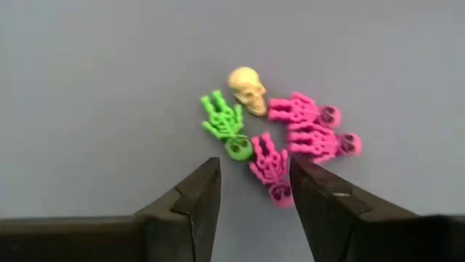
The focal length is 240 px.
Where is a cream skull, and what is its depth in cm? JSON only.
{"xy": [245, 86], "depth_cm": 11.2}
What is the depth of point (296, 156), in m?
0.106
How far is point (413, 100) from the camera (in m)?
0.131
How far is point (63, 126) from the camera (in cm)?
11.6
